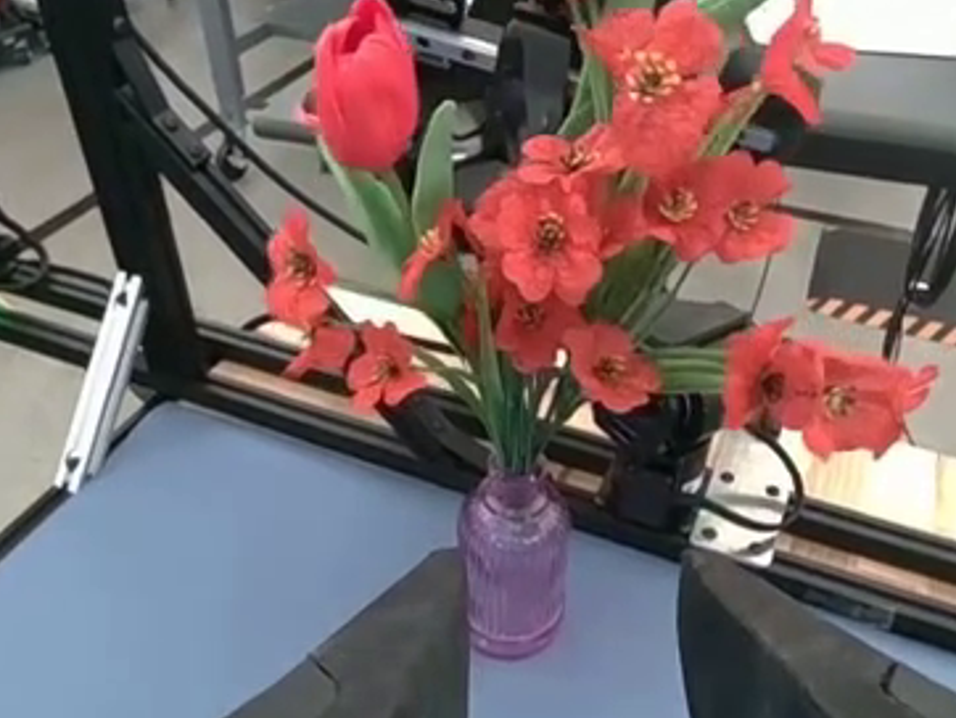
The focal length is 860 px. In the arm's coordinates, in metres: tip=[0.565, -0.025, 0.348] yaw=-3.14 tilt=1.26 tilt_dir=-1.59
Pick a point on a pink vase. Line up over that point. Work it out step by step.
Pink vase: at (518, 566)
Going straight down, the gripper lands: below the picture
Gap right in the picture: about 0.013 m
Gap up in the picture: about 0.231 m
Picture right, in the arm's axes = (cos(yaw), sin(yaw)) = (cos(-3.14), sin(-3.14)) = (-1.000, -0.002)
Picture up, in the arm's axes = (-sin(yaw), cos(yaw)) = (0.002, -1.000)
Move = gap right * picture right + gap up * picture up = 0.013 * (-1.000, -0.002) + 0.231 * (0.002, -1.000) = (-0.013, -0.231) m
Goal = tip + move = (0.565, -0.025) + (-0.013, -0.231) = (0.552, -0.256) m
Distance to move = sqrt((-0.013)^2 + (-0.231)^2) = 0.231 m
Lined up to begin with (within 0.02 m)? 0.231 >= 0.02, so no
